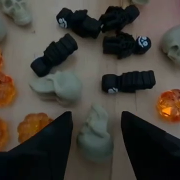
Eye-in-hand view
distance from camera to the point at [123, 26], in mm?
125 mm
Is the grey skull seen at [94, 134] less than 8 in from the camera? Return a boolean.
true
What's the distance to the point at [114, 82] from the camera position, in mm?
111 mm
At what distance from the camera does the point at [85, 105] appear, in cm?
11.3 cm
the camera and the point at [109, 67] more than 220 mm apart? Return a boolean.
false
